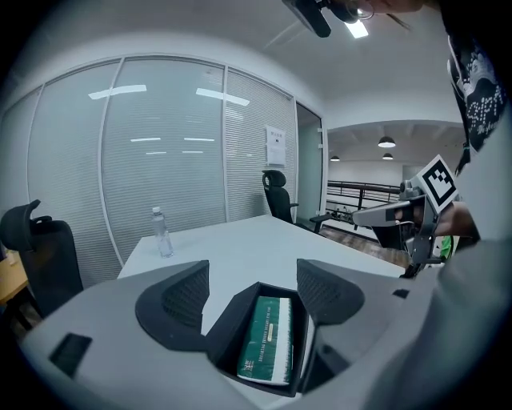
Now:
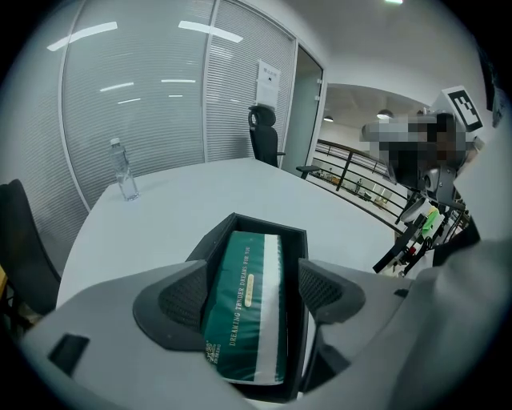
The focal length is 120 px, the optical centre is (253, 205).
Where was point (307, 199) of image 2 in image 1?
[319, 256]
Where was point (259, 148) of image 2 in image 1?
[274, 205]
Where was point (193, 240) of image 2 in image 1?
[225, 298]
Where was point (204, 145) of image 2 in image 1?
[226, 204]
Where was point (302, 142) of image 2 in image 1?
[313, 188]
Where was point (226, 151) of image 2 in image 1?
[244, 208]
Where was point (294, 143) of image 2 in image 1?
[306, 191]
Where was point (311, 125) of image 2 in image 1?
[319, 172]
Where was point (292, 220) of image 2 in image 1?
hidden
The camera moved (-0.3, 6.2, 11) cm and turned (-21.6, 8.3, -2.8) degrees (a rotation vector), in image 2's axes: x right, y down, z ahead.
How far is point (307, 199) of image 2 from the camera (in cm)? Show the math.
In image 1: (319, 256)
Lens distortion: too large to triangulate
Depth by eye ≈ 44.4 cm
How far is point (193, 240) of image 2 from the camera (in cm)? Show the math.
In image 1: (225, 298)
Lens distortion: too large to triangulate
Depth by eye ≈ 25.2 cm
